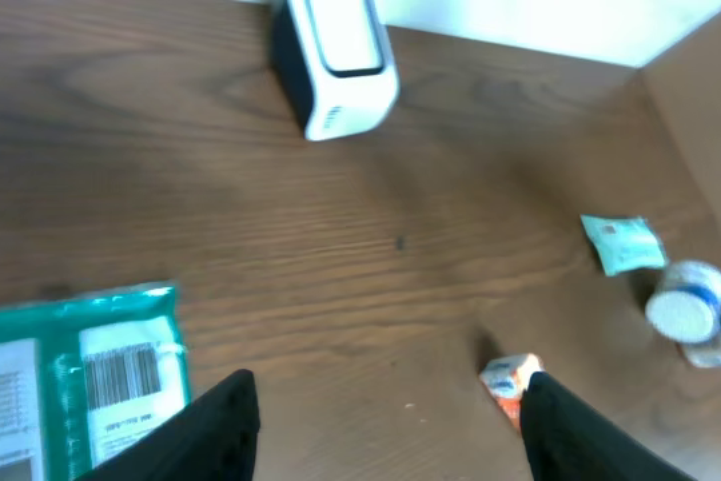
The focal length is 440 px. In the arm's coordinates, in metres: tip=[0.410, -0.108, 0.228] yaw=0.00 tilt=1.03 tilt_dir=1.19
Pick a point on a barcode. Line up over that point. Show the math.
Barcode: at (123, 376)
Going straight down, the gripper lands at: (197, 434)
Gap right in the image ≈ -0.050 m
Gap up in the image ≈ 0.029 m
Image right, in the arm's axes = (cos(yaw), sin(yaw)) = (cos(0.00), sin(0.00)) = (1.000, 0.000)
Image up, in the arm's axes = (-sin(yaw), cos(yaw)) = (0.000, 1.000)
Move = gap right × image right + gap up × image up = -0.050 × (1.000, 0.000) + 0.029 × (0.000, 1.000) = (-0.050, 0.029) m
Goal = tip + move = (0.410, -0.108) + (-0.050, 0.029) = (0.360, -0.079) m
Distance to move = √((-0.050)² + 0.029²) = 0.058 m
Already lined up (within 0.02 m)? 0.058 ≥ 0.02, so no
